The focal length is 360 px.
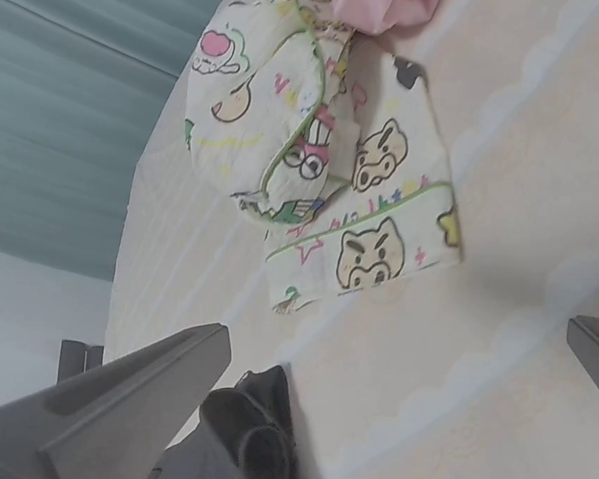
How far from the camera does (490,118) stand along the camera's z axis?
142mm

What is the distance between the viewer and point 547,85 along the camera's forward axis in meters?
0.118

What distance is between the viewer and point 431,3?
7.08 inches

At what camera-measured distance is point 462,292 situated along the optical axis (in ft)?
0.471

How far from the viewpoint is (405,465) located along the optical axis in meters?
0.152

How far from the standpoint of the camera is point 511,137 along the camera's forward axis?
0.132 meters

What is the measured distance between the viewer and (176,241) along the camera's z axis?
0.553 meters

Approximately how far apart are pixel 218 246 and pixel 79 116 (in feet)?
5.547

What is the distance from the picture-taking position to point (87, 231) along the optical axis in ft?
7.331

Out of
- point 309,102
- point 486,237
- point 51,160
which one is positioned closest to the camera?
point 486,237

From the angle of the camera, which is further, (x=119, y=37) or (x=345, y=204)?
(x=119, y=37)

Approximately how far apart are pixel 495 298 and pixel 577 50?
10.8 cm

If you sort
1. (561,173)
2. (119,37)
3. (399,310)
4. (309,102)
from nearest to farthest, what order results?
(561,173) → (399,310) → (309,102) → (119,37)

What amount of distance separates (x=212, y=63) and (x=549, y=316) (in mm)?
248

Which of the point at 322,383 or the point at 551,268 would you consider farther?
the point at 322,383

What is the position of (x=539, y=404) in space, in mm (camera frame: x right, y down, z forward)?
(77, 61, 108)

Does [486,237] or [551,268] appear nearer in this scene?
[551,268]

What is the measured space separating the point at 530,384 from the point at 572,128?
0.315ft

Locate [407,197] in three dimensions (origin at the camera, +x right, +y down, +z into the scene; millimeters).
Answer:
(53, -20, 175)

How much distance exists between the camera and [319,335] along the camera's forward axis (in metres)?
0.221

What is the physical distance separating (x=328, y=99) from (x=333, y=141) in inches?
1.00

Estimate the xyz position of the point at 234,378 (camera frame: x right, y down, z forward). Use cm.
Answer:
(-5.5, 11.4, 30.8)

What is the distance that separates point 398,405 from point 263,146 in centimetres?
14.8
